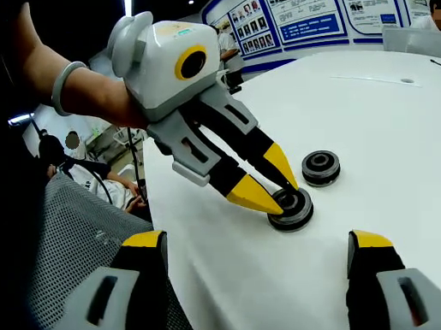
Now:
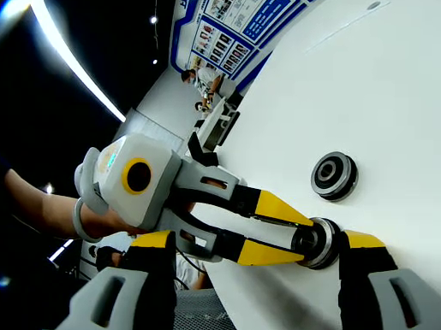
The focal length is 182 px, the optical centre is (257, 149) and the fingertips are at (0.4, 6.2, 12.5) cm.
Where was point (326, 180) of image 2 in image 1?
[315, 166]
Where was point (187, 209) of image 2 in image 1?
[194, 123]
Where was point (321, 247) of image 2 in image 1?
[296, 210]
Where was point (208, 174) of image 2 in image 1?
[234, 105]
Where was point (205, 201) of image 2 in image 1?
[214, 127]
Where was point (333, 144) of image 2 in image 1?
[330, 146]
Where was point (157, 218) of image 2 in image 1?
[166, 115]
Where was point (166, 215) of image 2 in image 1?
[175, 117]
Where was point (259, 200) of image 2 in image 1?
[269, 148]
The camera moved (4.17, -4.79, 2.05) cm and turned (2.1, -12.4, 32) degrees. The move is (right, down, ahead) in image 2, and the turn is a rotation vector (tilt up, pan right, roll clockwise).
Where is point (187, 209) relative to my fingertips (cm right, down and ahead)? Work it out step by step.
Match in image 1: (194, 123)
Lens distortion: too large to triangulate
Estimated depth: about 16.3 cm
Right of the camera: about -6.9 cm
Down from the camera: about 5.9 cm
Offset = (right, down, depth) - fingertips = (-6.9, 5.9, 16.3) - (0.4, 6.2, 12.5) = (-7.3, -0.3, 3.8) cm
Between the fingers? no
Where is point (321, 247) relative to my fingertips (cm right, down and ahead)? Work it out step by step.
Match in image 1: (296, 210)
Lens distortion: too large to triangulate
Estimated depth: about 11.1 cm
Right of the camera: about 4.6 cm
Down from the camera: about 7.0 cm
Offset = (right, down, depth) - fingertips = (4.6, 7.0, 11.1) - (0.4, 6.2, 12.5) = (4.2, 0.8, -1.4) cm
Between the fingers? maybe
